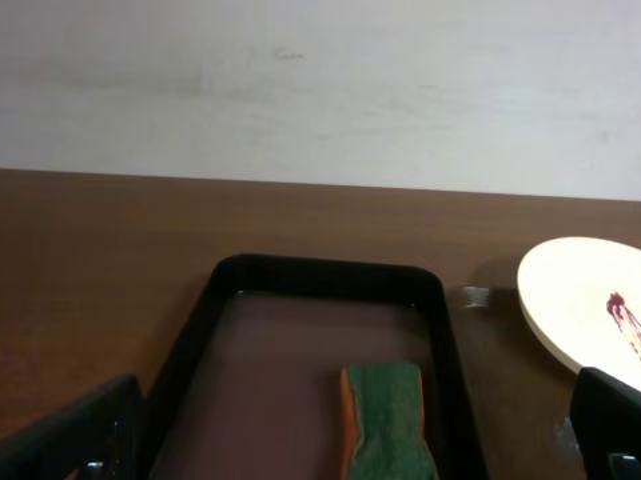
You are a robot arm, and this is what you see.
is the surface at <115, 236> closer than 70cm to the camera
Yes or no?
yes
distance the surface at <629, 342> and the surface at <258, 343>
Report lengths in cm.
30.8
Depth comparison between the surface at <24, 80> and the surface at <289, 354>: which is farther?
surface at <24, 80>
